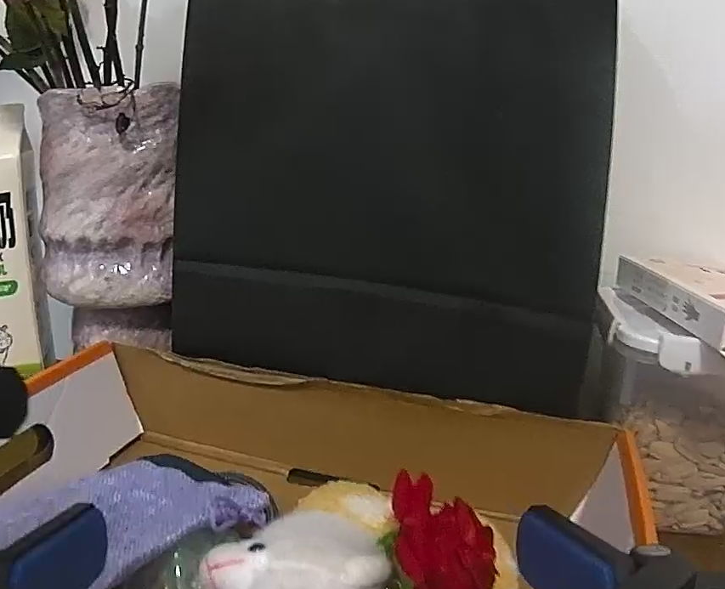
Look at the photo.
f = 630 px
Estimate the distance between the camera and the spot at <458, 331>. Reply in plain English. Roughly 332mm from the viewpoint.
If I drew a straight line from the spot at <87, 200> to the spot at <706, 237>, how long would it be? Reply in plain English. They're about 408mm apart.
The spot at <721, 237> farther than the spot at <186, 480> by? Reply in plain English. Around 124mm deeper.
whether the spot at <586, 555> is farther from the viewer than the spot at <541, 232>
(yes/no) No
What's the z-distance of the spot at <706, 237> from the camera? Reply in plain English. 389mm, roughly.
What depth would a depth sensor at the camera report for the spot at <87, 200>? Reply in plain English. Somewhere near 365mm.
